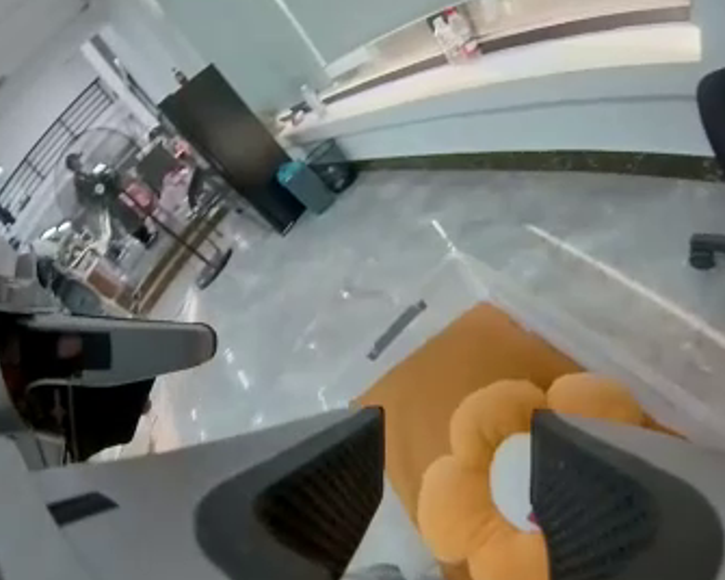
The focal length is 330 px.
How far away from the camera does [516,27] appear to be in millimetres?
842

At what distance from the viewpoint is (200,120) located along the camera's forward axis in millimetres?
1635

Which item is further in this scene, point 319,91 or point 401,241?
point 319,91

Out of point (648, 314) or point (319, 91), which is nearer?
point (648, 314)

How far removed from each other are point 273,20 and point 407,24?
953 millimetres

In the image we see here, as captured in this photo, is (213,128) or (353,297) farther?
(213,128)

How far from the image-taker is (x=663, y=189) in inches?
24.81

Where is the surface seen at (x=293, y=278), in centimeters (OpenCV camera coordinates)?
(-34.4, -5.7, 167.0)

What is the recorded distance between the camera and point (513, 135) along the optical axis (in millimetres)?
935

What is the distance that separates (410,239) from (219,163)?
1215 millimetres

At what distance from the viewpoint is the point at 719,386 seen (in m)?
0.375

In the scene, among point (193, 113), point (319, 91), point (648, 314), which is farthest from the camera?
point (319, 91)

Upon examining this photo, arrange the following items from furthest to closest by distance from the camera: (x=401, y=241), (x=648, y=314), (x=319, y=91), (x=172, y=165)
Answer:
(x=172, y=165)
(x=319, y=91)
(x=401, y=241)
(x=648, y=314)

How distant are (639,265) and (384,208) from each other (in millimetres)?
1120

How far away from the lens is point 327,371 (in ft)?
3.697

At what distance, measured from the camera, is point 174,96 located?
152.7 cm

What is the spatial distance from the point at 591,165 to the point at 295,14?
1578 mm

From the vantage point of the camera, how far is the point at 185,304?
2.633 metres

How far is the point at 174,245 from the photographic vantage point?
347.7 cm

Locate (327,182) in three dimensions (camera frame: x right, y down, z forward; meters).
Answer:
(-0.223, -0.632, 1.937)

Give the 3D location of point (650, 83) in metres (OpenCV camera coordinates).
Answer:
(0.640, -0.488, 0.472)

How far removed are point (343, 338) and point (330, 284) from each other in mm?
321

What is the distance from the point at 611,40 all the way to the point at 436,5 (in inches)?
24.02
